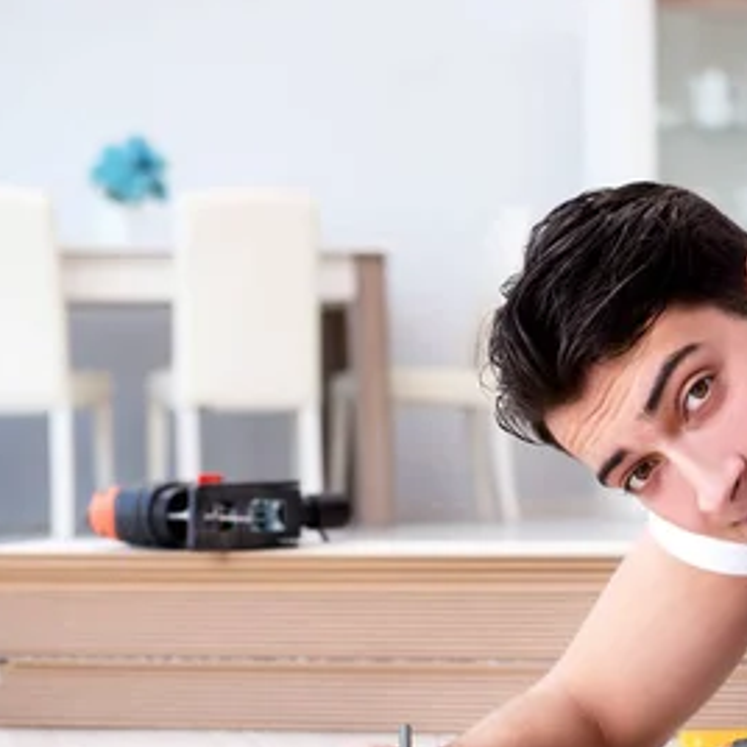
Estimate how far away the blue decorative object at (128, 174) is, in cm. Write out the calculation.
Endpoints: (90, 170), (166, 170)
Actual span ≈ 29.0 cm
Span in pixels = 166 - 90 = 76 px
Focal length ≈ 2090 px
Distance = focal length * actual span / span in pixels = 2090 * 29.0 / 76 = 797.5 cm
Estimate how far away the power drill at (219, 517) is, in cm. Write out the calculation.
Endpoints: (87, 512), (350, 512)
Actual span ≈ 36.0 cm
Span in pixels = 350 - 87 = 263 px
Distance = focal length * actual span / span in pixels = 2090 * 36.0 / 263 = 286.1 cm
